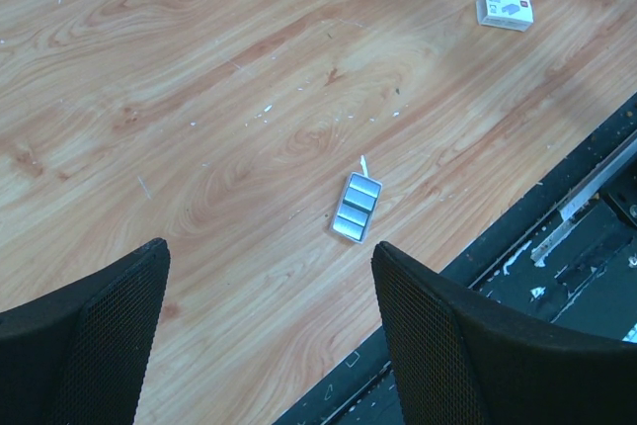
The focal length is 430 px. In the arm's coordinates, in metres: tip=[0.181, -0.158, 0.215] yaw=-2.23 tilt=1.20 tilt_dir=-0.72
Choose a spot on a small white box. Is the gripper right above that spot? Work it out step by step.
Small white box: at (503, 10)
Where the gripper would land: (236, 294)
Offset right in the image ≈ 0.269 m
Offset up in the image ≈ 0.299 m
Image right, in the arm's axes = (cos(yaw), sin(yaw)) = (cos(-2.23), sin(-2.23)) = (-0.612, -0.790)
Image up, in the arm's axes = (-sin(yaw), cos(yaw)) = (0.790, -0.612)
Move = offset right * image right + offset up * image up = 0.269 * (-0.612, -0.790) + 0.299 * (0.790, -0.612) = (0.072, -0.395) m
Goal = tip + move = (0.181, -0.158) + (0.072, -0.395) = (0.253, -0.553) m
Length of the move = sqrt(0.072^2 + (-0.395)^2) = 0.402 m
Lined up (within 0.02 m)? 0.402 >= 0.02, so no
